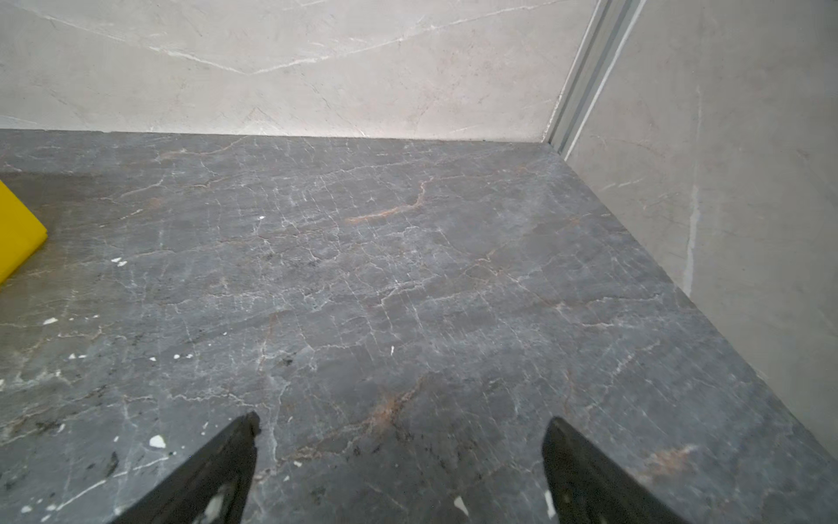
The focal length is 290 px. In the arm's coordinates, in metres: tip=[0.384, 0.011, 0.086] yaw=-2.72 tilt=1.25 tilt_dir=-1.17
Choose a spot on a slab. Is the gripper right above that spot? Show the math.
Slab: pixel (414, 297)
Spot straight below the gripper: (387, 483)
Error right in the image ~ 0.018 m
Error up in the image ~ 0.113 m
Image right, in the arm's axes = (cos(yaw), sin(yaw)) = (cos(-2.72), sin(-2.72)) = (-0.912, -0.409)
Image up, in the arm's axes = (-sin(yaw), cos(yaw)) = (0.409, -0.912)
Move = error right * image right + error up * image up = 0.018 * (-0.912, -0.409) + 0.113 * (0.409, -0.912) = (0.030, -0.110) m
New position = tip + move = (0.384, 0.011) + (0.030, -0.110) = (0.414, -0.099) m
Length of the move = sqrt(0.030**2 + (-0.110)**2) = 0.114 m
Lined up (within 0.02 m)? 0.114 >= 0.02, so no
